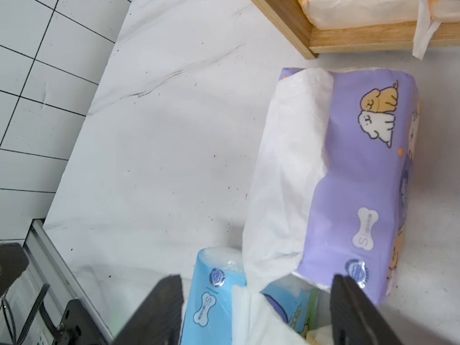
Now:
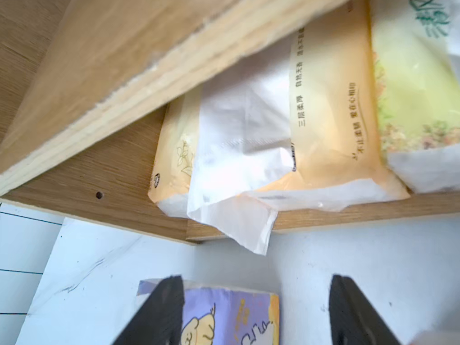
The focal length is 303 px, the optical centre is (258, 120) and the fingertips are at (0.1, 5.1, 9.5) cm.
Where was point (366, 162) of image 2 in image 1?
out of view
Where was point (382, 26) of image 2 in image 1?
out of view
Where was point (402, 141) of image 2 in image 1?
out of view
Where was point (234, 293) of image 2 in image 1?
[411, 77]
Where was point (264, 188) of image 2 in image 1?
out of view
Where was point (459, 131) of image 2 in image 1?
out of view
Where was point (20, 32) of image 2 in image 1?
out of view
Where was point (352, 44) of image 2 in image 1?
out of view
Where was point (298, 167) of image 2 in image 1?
out of view
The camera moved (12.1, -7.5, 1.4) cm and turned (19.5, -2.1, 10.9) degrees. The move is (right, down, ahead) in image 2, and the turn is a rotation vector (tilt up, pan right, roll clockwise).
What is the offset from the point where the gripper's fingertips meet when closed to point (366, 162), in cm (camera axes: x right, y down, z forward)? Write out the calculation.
In image 1: out of view, so can't triangulate
Depth ≈ 13.4 cm
Right of the camera = (x - centre x) · depth / focal length = (366 - 258) · 13.4 / 303 = 4.8 cm
Down from the camera = (y - centre y) · depth / focal length = (162 - 120) · 13.4 / 303 = 1.9 cm
Offset = (right, down, depth) - fingertips = (4.8, 1.9, 13.4) - (0.1, 5.1, 9.5) = (4.7, -3.2, 3.9) cm
If I closed now, would that point be between the fingertips? no
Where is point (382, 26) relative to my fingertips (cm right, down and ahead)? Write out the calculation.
In image 1: out of view, so can't triangulate
Depth ≈ 14.6 cm
Right of the camera ≈ 6.0 cm
Down from the camera ≈ -4.2 cm
Offset = (right, down, depth) - fingertips = (6.0, -4.2, 14.6) - (0.1, 5.1, 9.5) = (5.9, -9.3, 5.1) cm
If I closed now, would that point be between the fingertips? no
